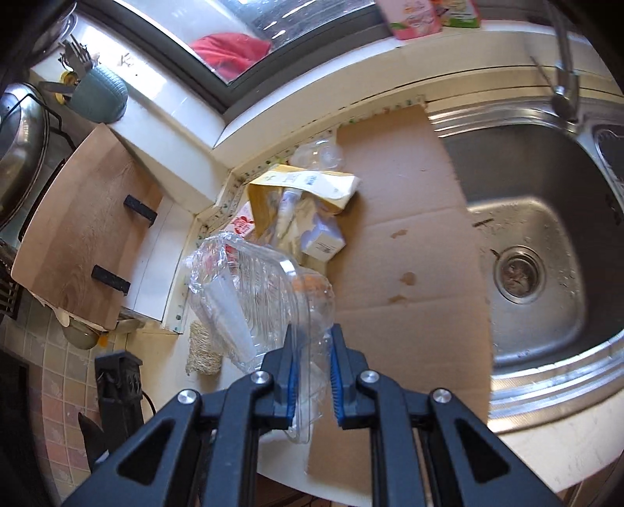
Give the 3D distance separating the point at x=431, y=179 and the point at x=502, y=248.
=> Approximately 24.1 cm.
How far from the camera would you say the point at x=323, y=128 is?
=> Approximately 39.5 cm.
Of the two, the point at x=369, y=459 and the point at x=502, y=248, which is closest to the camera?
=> The point at x=369, y=459.
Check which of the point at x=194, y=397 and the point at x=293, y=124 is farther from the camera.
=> The point at x=293, y=124.
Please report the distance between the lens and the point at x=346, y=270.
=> Approximately 25.7 cm.
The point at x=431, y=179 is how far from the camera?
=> Approximately 24.0 cm.
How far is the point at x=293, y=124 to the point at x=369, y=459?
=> Approximately 51.6 cm.
